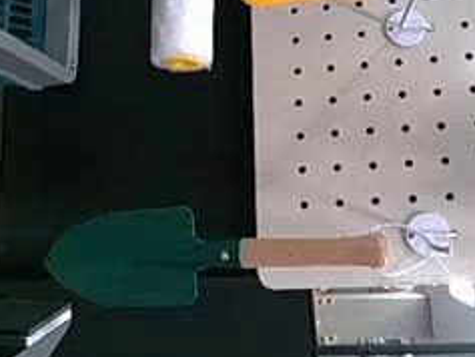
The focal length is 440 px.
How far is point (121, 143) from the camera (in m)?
0.409
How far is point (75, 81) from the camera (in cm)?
42.8
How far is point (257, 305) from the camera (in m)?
0.385
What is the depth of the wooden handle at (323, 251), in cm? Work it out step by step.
Actual size ≈ 8.6 cm
Opposite edges: (241, 251), (385, 251)
Size in pixels = 385 - 241 = 144 px
Depth = focal length × actual size / size in pixels = 440 × 8.6 / 144 = 26.3 cm
